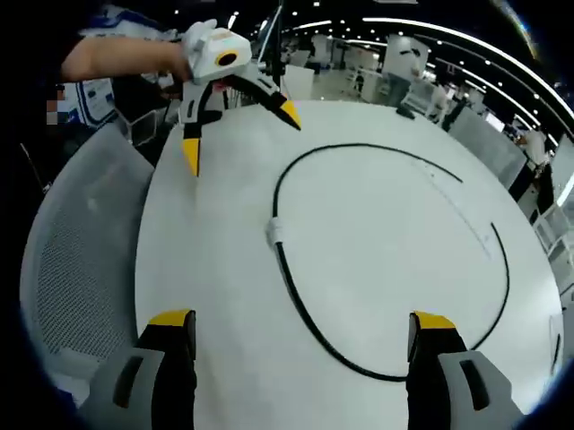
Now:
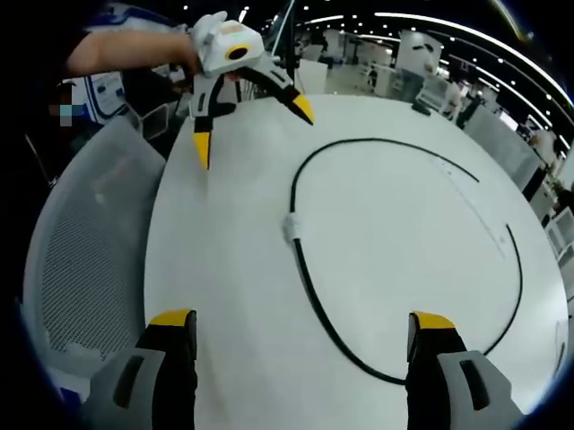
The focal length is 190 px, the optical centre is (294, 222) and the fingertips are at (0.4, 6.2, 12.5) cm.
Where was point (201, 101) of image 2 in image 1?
[190, 108]
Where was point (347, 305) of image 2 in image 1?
[331, 307]
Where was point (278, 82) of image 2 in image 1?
[265, 89]
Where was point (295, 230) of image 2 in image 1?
[277, 234]
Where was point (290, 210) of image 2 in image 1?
[272, 214]
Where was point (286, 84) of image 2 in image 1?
[273, 91]
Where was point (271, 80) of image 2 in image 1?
[258, 87]
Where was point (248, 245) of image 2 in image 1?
[234, 249]
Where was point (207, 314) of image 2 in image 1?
[201, 316]
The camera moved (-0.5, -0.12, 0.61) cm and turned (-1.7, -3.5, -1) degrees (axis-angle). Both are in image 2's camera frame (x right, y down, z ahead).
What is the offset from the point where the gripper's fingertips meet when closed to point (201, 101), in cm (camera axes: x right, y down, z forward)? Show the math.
Same point in image 1: (190, 108)
Lens distortion: too large to triangulate
Estimated depth ≈ 18.0 cm
Right of the camera ≈ -11.5 cm
Down from the camera ≈ -15.0 cm
From the fingertips = (right, down, depth) - fingertips = (-11.5, -15.0, 18.0) - (0.4, 6.2, 12.5) = (-11.9, -21.2, 5.5) cm
If I closed now, would that point be between the fingertips? no
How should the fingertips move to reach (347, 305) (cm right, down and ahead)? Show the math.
Same point in image 1: (331, 307)
Lens distortion: small
With the camera's turn undone = (331, 307) rotated by (1.7, 3.5, 1) degrees = (341, 302)
Parallax in x = 341 - 347 = -6 px, too small to triangulate
Estimated depth ≈ 17.2 cm
Right of the camera ≈ 5.3 cm
Down from the camera ≈ 8.4 cm
From the fingertips = (right, down, depth) - fingertips = (5.3, 8.4, 17.2) - (0.4, 6.2, 12.5) = (4.9, 2.2, 4.7) cm
If I closed now, would that point be between the fingertips? no
